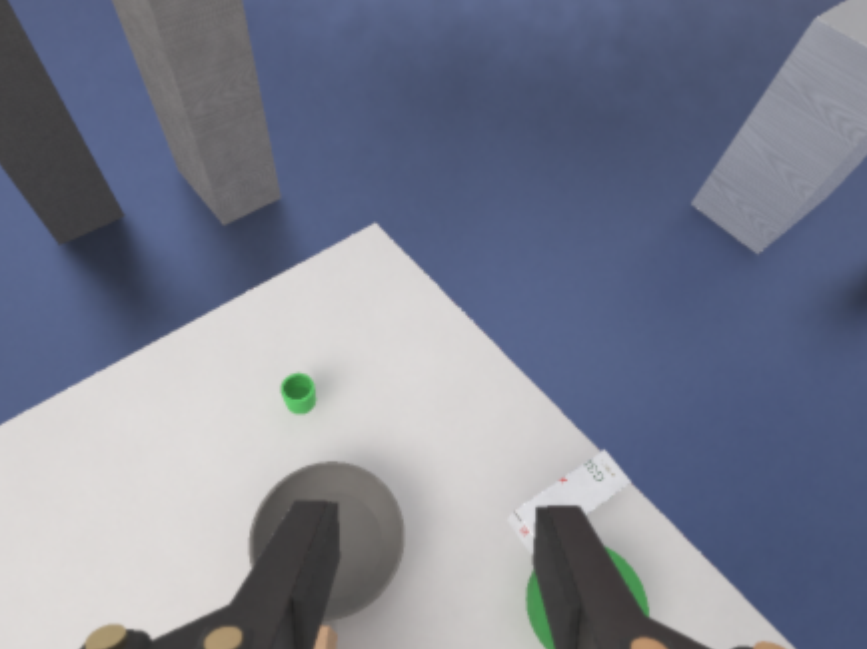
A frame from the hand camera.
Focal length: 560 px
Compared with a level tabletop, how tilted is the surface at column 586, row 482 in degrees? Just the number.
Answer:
0
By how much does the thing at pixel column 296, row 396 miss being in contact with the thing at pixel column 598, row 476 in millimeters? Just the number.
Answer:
215
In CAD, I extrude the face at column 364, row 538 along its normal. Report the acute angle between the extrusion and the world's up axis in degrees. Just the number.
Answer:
0
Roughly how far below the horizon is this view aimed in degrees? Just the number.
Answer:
57
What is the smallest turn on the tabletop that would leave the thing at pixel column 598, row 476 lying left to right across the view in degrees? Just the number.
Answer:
33
